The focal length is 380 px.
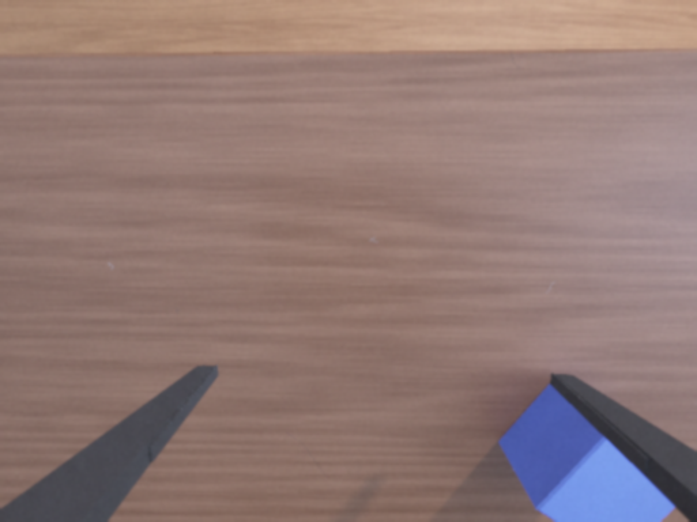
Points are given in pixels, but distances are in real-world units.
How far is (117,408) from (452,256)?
16.9 centimetres

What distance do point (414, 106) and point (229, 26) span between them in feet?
3.33

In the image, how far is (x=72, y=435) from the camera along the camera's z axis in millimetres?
183

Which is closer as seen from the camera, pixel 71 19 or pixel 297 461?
pixel 297 461

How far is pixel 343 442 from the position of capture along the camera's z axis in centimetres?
18.0

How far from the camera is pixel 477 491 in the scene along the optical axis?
0.18 meters

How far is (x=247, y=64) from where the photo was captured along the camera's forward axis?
0.493 feet

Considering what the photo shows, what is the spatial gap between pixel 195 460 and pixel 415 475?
0.11 m

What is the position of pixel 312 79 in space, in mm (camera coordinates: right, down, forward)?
(-14, -72, 151)

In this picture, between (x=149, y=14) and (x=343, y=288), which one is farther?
(x=149, y=14)

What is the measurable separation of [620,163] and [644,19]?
1131 mm

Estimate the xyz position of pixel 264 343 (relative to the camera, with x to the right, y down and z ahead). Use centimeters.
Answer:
(-3.8, 3.7, 17.2)

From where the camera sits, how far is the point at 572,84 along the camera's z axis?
0.489 feet

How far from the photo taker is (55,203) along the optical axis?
162 mm

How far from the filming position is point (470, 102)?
151 millimetres

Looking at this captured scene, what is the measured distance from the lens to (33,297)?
170mm
